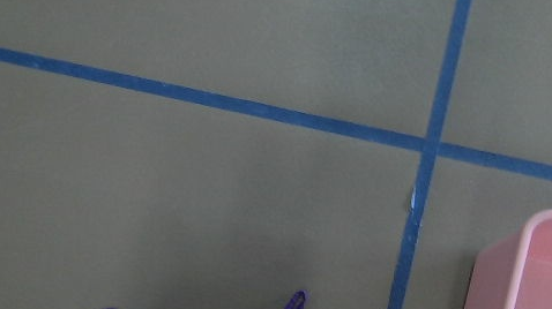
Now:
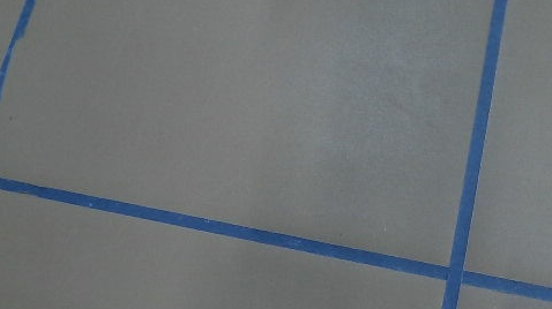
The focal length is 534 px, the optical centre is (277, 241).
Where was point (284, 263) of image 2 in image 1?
[248, 132]
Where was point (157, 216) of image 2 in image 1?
[110, 78]
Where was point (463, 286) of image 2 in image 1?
[439, 158]
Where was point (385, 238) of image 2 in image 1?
[358, 105]
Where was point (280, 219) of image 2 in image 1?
[244, 84]
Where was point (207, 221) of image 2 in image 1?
[164, 85]
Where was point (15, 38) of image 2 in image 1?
out of view
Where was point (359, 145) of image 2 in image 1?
[334, 2]
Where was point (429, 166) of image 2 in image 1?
[409, 27]
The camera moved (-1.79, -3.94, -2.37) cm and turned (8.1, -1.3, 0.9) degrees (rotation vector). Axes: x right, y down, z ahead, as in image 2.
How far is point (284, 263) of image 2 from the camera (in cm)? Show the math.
Match in image 1: (248, 132)
Lens distortion: small
With the camera's turn undone = (248, 132) rotated by (-8.1, 1.3, -0.9) degrees = (259, 209)
Shift in y = 209 - 263 = -54 px
Pixels from centre = 209 - 241 = -32 px
Depth = (focal length * move down - pixels from centre * move ahead) / shift = (534 * (-3.94) - (-32) * (-2.37)) / (-54) = (-2103.96 - 75.84) / (-54) = -2179.8 / (-54) = 40.4 cm
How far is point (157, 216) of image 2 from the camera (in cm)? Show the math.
Match in image 1: (110, 78)
Lens distortion: small
With the camera's turn undone = (110, 78) rotated by (-8.1, 1.3, -0.9) degrees = (126, 161)
Shift in y = 161 - 216 = -55 px
Pixels from centre = 161 - 241 = -80 px
Depth = (focal length * move down - pixels from centre * move ahead) / shift = (534 * (-3.94) - (-80) * (-2.37)) / (-55) = (-2103.96 - 189.6) / (-55) = -2293.56 / (-55) = 41.7 cm
